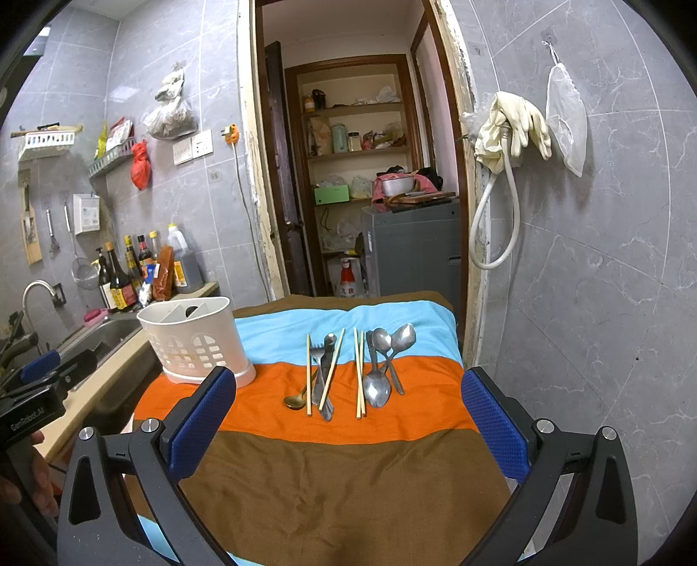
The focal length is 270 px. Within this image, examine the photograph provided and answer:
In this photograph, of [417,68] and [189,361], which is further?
[417,68]

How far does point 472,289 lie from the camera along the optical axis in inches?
36.09

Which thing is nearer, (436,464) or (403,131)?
(436,464)

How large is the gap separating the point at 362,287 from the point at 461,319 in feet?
3.176

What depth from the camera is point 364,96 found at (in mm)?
1742

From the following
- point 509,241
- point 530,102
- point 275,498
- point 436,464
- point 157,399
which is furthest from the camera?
point 509,241

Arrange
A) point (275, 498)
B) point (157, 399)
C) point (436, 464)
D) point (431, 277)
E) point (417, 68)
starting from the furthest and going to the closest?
point (417, 68)
point (431, 277)
point (157, 399)
point (436, 464)
point (275, 498)

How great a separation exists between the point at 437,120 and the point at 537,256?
4.103 ft

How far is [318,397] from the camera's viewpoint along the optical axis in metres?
0.342

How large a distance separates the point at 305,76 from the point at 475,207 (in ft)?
6.027

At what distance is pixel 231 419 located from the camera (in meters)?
0.305

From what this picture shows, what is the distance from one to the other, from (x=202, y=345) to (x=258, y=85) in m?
0.882

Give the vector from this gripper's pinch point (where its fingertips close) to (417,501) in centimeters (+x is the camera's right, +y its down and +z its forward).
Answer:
(6.4, 15.6, 5.3)

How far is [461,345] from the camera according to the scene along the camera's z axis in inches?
42.56

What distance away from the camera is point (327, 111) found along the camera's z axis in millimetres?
1752

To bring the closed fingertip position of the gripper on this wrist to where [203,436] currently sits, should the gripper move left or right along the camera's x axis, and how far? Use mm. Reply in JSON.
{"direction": "left", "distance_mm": 51}

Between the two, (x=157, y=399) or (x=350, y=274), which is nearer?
(x=157, y=399)

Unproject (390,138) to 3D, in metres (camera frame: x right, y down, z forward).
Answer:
(0.354, -1.200, 1.850)

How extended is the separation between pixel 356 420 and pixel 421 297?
323mm

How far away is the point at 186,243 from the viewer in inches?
34.15

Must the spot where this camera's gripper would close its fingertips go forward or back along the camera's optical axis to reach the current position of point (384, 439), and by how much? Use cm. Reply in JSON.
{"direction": "forward", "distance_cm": 13.4}

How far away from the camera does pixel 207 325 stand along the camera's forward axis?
0.323m

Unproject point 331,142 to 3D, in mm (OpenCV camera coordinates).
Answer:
(-112, -1164, 1875)

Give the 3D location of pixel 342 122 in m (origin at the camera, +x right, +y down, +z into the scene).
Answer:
(-0.028, -1.347, 1.850)

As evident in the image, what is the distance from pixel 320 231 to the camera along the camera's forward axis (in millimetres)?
2135

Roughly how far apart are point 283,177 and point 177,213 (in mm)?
743

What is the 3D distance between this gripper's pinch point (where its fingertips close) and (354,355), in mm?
294
